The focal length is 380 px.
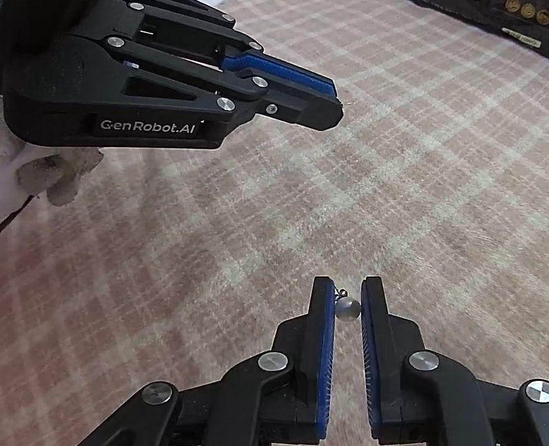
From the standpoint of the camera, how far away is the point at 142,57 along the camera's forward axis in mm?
122

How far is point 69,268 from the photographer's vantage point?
9.33 inches

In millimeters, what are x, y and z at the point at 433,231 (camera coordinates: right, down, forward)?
(91, 6, 203)

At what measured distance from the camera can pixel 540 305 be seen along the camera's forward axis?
0.160m

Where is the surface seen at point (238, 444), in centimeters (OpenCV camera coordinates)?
(-0.8, 4.0, 6.1)

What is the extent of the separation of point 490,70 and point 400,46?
0.094m

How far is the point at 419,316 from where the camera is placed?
17.5cm

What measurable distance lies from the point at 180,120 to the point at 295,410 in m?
0.093

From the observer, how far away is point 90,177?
0.288m

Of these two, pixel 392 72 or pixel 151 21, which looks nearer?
pixel 151 21

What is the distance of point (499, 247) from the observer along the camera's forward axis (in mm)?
187

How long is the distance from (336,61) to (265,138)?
0.389ft

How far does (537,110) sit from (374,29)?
0.196m

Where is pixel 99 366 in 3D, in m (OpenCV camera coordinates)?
(-0.104, 0.083, 0.191)

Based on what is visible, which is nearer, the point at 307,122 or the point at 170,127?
the point at 170,127

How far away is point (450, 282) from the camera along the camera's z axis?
0.182m

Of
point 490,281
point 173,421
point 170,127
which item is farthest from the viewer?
point 490,281

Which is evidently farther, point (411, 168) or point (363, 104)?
point (363, 104)

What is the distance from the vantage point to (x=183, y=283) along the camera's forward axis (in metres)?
0.213

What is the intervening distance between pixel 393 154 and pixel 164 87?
0.172 metres

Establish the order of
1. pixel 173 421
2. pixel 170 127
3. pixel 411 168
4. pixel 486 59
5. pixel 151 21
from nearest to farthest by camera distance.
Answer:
1. pixel 173 421
2. pixel 170 127
3. pixel 151 21
4. pixel 411 168
5. pixel 486 59

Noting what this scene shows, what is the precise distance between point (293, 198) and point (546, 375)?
0.178 metres

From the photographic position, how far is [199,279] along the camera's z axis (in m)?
0.213
